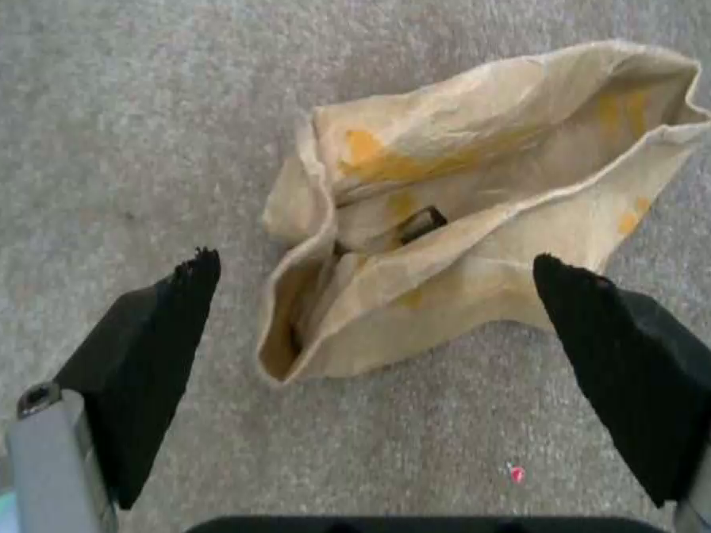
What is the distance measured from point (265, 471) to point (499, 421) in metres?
0.115

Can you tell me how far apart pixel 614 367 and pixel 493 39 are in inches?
6.90

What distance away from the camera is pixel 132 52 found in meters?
0.208

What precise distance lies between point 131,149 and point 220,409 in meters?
0.113

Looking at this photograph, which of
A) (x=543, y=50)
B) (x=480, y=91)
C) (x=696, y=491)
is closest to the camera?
(x=696, y=491)

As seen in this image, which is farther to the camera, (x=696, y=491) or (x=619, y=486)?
(x=619, y=486)

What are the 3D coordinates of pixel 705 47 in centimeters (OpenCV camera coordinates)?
(20.4, -9.5, 22.9)

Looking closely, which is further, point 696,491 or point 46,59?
point 46,59

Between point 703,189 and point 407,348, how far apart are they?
0.182 m

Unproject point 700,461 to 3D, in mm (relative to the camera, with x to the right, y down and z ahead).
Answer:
(64, 27, 73)

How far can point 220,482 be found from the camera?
0.179 meters

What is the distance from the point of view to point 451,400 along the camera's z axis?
19.1 cm

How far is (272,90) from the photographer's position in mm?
209

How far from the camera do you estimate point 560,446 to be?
0.627ft

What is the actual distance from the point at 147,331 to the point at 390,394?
0.421ft

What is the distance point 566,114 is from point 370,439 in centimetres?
13.6

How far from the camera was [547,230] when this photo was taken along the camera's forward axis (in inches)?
6.21

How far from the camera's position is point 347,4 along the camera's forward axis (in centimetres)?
21.9

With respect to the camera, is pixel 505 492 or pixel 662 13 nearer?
pixel 505 492

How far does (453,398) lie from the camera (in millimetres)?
191

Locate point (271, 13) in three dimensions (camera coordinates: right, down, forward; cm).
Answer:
(-4.7, -10.8, 21.6)

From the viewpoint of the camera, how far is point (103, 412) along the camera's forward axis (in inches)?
2.69

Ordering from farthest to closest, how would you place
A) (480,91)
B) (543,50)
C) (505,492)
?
(543,50) > (505,492) > (480,91)
